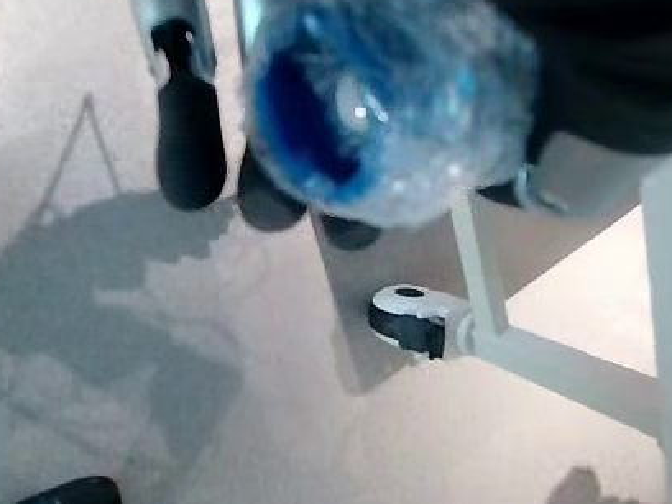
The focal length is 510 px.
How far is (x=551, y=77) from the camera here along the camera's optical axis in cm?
7.4

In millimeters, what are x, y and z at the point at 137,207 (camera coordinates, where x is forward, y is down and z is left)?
(563, -49, 219)

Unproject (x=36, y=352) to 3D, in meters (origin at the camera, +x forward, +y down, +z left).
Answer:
(0.532, 0.103, 0.309)

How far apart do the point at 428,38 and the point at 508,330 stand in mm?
532

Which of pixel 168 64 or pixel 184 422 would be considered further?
pixel 184 422

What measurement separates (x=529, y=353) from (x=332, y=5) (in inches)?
20.69

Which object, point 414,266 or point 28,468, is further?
point 414,266

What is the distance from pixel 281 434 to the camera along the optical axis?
2.208ft

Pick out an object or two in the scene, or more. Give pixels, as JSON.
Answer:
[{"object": "grip", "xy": [191, 140]}, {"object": "castor wheel", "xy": [418, 317]}]

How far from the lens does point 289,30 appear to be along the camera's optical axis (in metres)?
0.08

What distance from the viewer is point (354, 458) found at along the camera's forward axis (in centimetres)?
72.9

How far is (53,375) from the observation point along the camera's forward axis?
0.54 m

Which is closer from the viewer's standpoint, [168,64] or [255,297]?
[168,64]

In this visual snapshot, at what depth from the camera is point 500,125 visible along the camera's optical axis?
7.9 centimetres

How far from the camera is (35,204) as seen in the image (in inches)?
20.41

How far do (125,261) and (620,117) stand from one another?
0.56 meters

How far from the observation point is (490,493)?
0.87m

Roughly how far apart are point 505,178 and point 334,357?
2.048 feet
